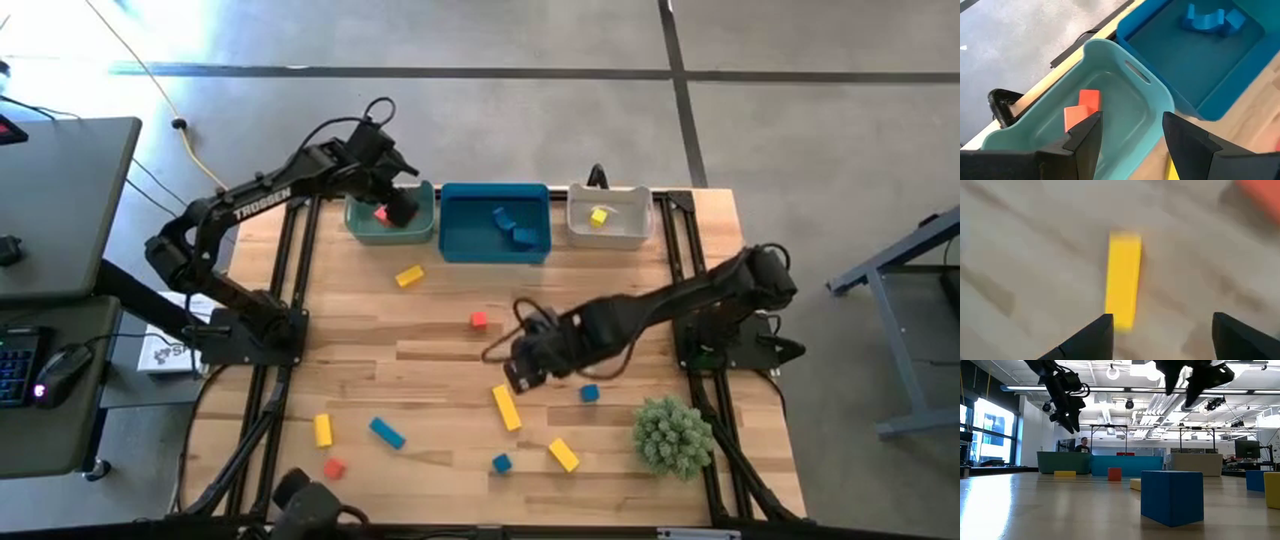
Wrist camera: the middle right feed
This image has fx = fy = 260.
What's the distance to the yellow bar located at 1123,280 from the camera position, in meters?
It's roughly 0.254 m from the lens.

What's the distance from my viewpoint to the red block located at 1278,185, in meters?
Estimated at 0.196 m.

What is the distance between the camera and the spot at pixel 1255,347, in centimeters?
Its depth is about 6.9 cm.

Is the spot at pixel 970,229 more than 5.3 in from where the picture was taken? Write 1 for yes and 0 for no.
1

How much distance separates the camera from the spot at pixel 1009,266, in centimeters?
Around 31.6 cm.

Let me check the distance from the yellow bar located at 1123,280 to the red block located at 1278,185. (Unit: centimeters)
About 15.5 cm apart.

